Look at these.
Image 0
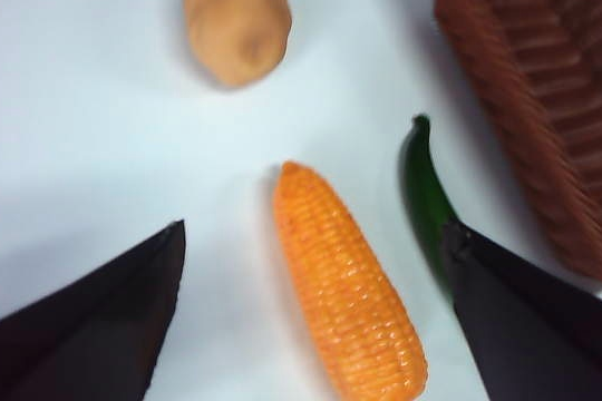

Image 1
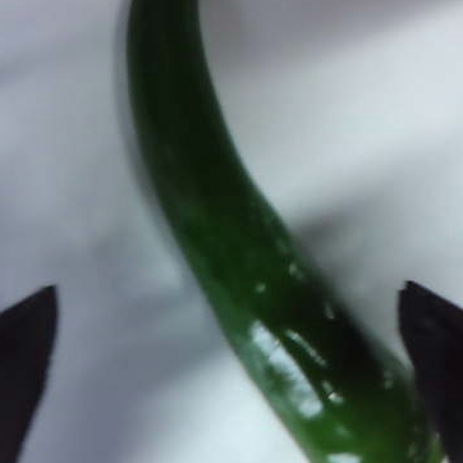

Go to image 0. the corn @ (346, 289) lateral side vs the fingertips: Right.
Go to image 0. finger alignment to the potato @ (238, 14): Left by 42 mm and up by 35 mm.
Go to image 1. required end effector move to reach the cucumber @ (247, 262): Right by 4 mm, up by 11 mm and back by 1 mm.
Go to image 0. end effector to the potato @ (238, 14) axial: 173 mm.
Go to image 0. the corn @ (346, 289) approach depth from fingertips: 81 mm.
